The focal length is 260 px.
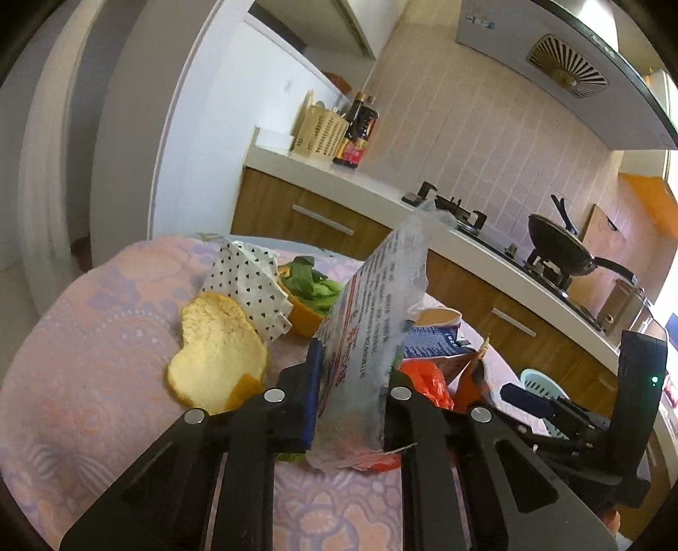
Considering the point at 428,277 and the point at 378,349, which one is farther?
the point at 428,277

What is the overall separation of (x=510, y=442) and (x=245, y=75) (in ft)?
1.83

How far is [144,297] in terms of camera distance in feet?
0.61

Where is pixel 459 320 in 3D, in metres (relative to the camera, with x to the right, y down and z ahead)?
(0.117, 0.038, 0.231)

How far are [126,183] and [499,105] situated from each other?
1219 mm

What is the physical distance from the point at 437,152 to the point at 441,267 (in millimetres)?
647

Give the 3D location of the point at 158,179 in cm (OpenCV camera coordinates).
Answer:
(-28.2, -15.8, 31.2)

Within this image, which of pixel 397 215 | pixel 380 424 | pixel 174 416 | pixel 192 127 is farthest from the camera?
pixel 397 215

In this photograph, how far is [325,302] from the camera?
253mm

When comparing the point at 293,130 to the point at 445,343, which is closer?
the point at 445,343

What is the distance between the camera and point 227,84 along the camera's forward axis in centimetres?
32.1

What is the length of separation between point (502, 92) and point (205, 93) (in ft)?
3.49

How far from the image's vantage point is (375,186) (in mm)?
593

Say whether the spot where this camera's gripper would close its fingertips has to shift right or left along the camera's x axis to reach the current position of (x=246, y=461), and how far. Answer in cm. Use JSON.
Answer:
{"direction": "left", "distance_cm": 2.2}

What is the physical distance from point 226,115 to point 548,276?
95.1 centimetres

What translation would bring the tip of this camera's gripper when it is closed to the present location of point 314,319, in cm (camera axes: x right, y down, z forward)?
(-1.9, -0.4, 7.4)

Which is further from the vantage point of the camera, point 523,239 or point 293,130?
point 523,239

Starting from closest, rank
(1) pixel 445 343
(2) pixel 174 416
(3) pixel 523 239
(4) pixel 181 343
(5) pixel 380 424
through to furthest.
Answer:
(5) pixel 380 424 < (2) pixel 174 416 < (4) pixel 181 343 < (1) pixel 445 343 < (3) pixel 523 239

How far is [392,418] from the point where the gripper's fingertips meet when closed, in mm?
60

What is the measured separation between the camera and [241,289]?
0.19m

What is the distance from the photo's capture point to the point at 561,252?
558 millimetres

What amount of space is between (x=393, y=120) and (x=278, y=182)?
0.66 m

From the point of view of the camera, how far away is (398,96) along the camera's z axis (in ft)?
2.74

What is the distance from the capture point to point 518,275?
1.401 feet

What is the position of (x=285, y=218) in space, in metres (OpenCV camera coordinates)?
(-0.116, -0.135, 0.547)

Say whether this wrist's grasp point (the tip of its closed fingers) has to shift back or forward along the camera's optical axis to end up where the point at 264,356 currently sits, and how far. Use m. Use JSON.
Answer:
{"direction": "forward", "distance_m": 0.041}

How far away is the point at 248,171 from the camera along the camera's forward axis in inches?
20.70
